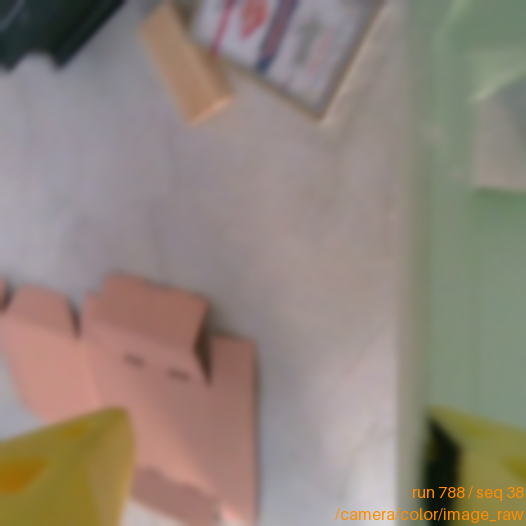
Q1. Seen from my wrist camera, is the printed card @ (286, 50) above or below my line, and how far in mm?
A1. Up: 74 mm.

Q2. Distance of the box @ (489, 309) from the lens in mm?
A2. 230 mm.

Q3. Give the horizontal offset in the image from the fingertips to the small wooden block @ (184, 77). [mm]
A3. Left: 47 mm.

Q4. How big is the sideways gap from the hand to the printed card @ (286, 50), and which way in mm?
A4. Right: 9 mm.

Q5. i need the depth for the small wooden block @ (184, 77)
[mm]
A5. 244 mm.

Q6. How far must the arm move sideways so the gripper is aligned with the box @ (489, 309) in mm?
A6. Right: 118 mm.

